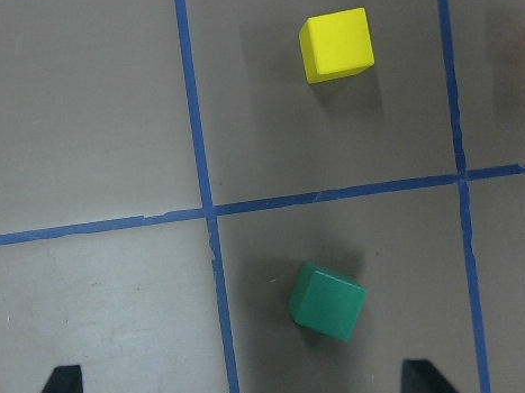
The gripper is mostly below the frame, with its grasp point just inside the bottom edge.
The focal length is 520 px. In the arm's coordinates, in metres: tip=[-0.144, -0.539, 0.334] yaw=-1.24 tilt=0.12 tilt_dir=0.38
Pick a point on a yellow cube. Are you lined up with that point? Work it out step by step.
Yellow cube: pixel (336, 44)
Spot straight below the gripper: (216, 250)
Gap right in the picture: about 0.104 m
Gap up in the picture: about 0.179 m
Picture right, in the arm's axes = (cos(yaw), sin(yaw)) = (cos(-1.24), sin(-1.24)) = (0.325, -0.946)
Picture up, in the arm's axes = (-sin(yaw), cos(yaw)) = (0.946, 0.325)
Move = gap right * picture right + gap up * picture up = 0.104 * (0.325, -0.946) + 0.179 * (0.946, 0.325) = (0.203, -0.040) m
Target = tip + move = (-0.144, -0.539) + (0.203, -0.040) = (0.059, -0.579) m
Distance to move = sqrt(0.203^2 + (-0.040)^2) = 0.207 m
Lined up (within 0.02 m)? 0.207 >= 0.02, so no
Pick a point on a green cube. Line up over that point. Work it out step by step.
Green cube: pixel (328, 301)
Spot straight below the gripper: (216, 250)
Gap right in the picture: about 0.095 m
Gap up in the picture: about -0.039 m
Picture right, in the arm's axes = (cos(yaw), sin(yaw)) = (cos(-1.24), sin(-1.24)) = (0.325, -0.946)
Picture up, in the arm's axes = (-sin(yaw), cos(yaw)) = (0.946, 0.325)
Move = gap right * picture right + gap up * picture up = 0.095 * (0.325, -0.946) + (-0.039) * (0.946, 0.325) = (-0.006, -0.103) m
Target = tip + move = (-0.144, -0.539) + (-0.006, -0.103) = (-0.150, -0.642) m
Distance to move = sqrt((-0.006)^2 + (-0.103)^2) = 0.103 m
Lined up before the move (within 0.02 m)? 0.103 >= 0.02, so no
